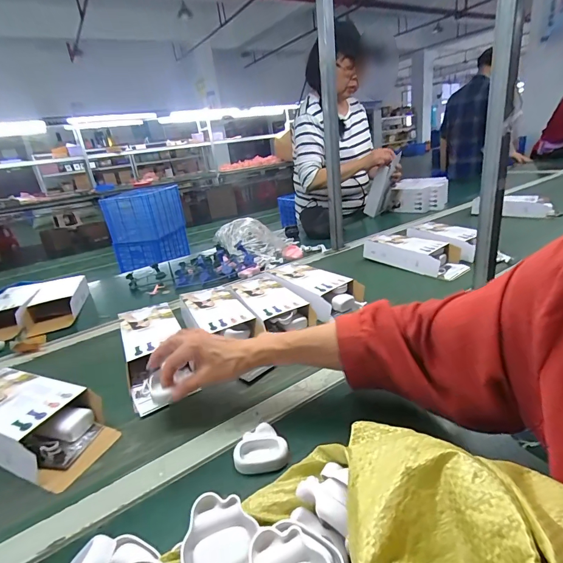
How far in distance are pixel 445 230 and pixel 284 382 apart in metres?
0.676

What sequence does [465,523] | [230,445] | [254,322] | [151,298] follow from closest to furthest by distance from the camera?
[465,523]
[230,445]
[254,322]
[151,298]

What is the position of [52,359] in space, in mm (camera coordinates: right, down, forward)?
(-439, 149, 666)

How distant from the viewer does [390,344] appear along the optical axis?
39.1 centimetres

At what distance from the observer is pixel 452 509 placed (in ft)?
0.583

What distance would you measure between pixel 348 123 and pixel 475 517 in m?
1.438

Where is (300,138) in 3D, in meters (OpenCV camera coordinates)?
(0.069, -0.533, 1.303)

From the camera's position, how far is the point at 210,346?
435 mm

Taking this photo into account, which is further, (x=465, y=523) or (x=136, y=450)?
(x=136, y=450)

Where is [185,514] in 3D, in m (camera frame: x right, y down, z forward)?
(-0.100, 0.242, 0.361)

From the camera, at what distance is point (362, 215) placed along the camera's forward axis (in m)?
1.502

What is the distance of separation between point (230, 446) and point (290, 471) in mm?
97

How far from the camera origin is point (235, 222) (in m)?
1.117

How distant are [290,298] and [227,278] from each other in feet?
0.945

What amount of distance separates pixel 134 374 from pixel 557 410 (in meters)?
0.542

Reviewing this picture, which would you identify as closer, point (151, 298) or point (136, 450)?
point (136, 450)

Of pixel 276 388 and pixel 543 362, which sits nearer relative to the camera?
pixel 543 362

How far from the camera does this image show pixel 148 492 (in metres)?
0.377

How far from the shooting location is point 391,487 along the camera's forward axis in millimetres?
185

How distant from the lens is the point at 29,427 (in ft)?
1.391

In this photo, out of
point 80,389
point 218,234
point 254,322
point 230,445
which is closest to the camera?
point 230,445

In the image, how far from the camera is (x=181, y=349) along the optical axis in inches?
17.18
